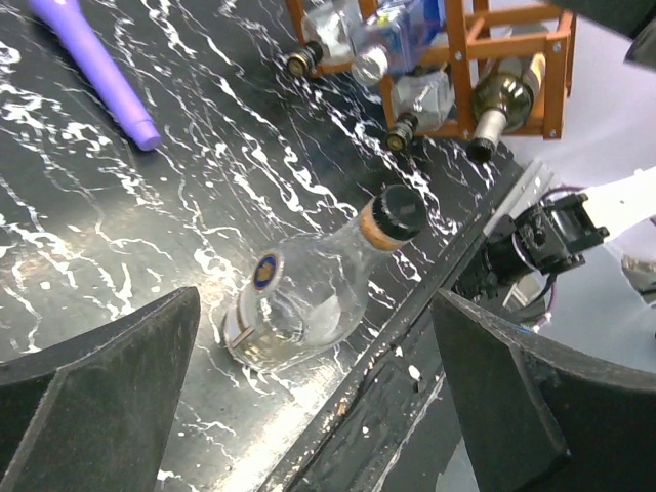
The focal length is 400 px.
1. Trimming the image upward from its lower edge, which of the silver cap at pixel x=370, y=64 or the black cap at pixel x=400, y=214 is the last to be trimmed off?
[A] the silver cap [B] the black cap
A
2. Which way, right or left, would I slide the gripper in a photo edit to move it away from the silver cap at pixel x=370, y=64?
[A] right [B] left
B
